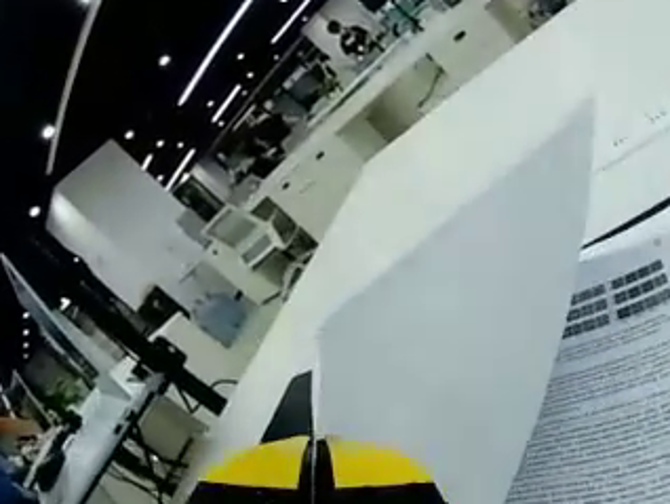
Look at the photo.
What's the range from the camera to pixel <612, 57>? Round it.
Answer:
The camera is 0.4 m from pixel <612, 57>.
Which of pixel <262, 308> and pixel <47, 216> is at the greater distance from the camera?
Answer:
I think pixel <47, 216>.
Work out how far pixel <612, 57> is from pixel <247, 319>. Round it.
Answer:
About 3.7 m, straight-line.
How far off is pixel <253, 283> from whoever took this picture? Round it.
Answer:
Somewhere near 3.6 m.
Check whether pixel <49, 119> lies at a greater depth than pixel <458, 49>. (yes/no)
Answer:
yes
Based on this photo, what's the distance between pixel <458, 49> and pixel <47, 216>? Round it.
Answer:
roughly 4.6 m
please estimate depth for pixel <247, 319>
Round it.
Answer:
The depth is 3.9 m.
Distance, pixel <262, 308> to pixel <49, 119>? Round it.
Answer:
It comes to 2.7 m.
